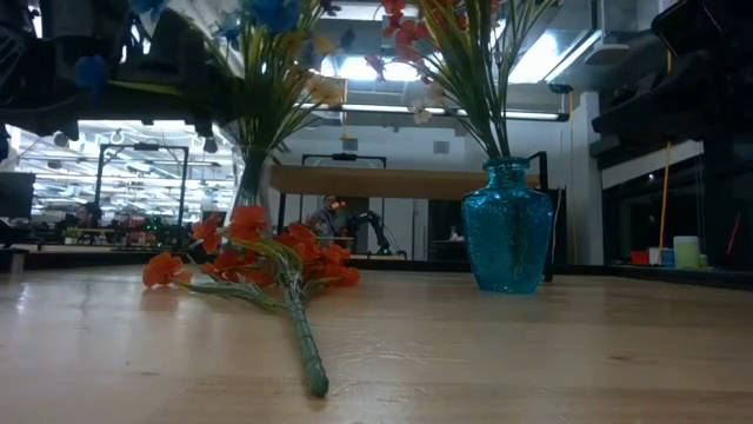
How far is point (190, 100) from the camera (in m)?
0.346
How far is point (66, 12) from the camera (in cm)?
36.3
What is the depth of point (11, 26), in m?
0.374
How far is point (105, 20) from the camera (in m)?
0.379
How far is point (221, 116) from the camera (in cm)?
41.2
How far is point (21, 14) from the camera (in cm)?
39.4
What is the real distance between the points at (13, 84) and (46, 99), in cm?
2.8
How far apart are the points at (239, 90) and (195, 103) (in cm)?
7.8
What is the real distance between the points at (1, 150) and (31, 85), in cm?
9.9
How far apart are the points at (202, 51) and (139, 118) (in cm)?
11.8
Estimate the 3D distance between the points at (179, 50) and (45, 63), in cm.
15.5
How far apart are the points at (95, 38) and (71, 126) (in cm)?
9.0
